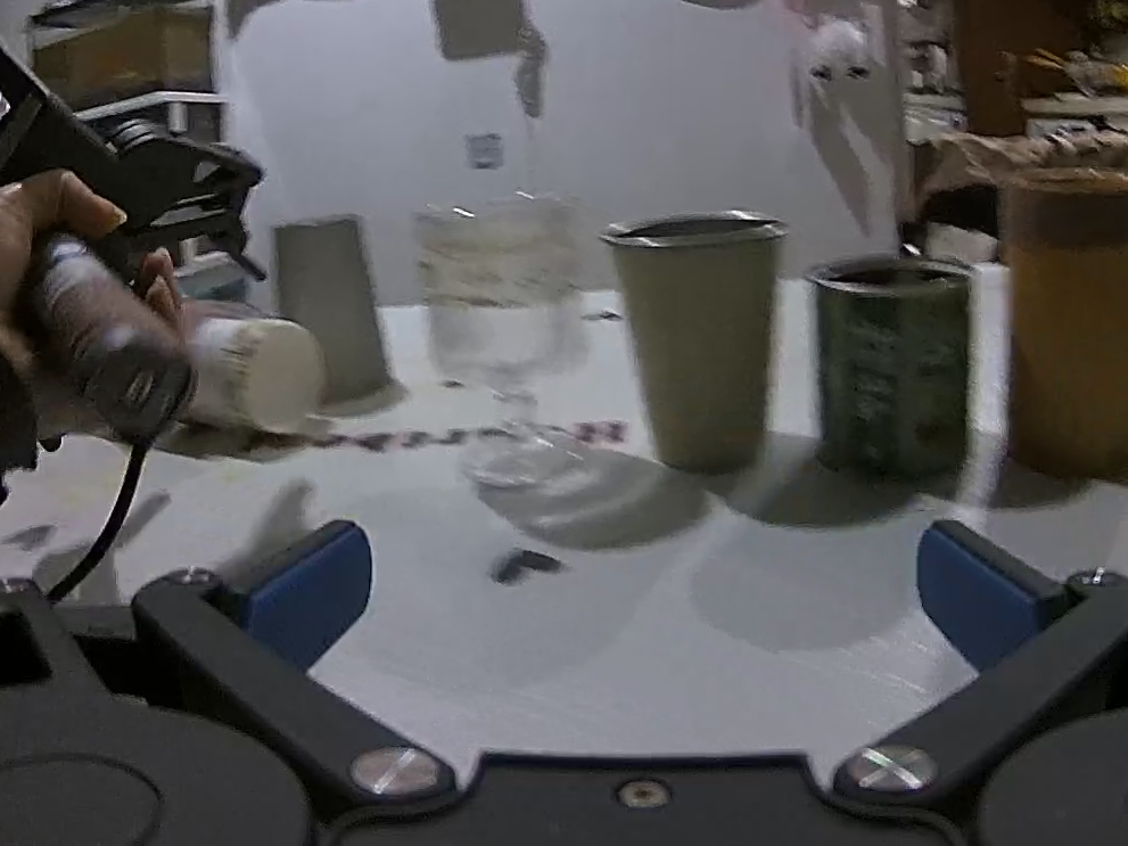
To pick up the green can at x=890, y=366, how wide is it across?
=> ~0.065 m
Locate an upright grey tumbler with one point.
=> x=702, y=343
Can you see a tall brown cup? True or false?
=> True
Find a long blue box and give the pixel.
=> No long blue box in this image
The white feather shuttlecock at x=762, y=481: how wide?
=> Not in the image
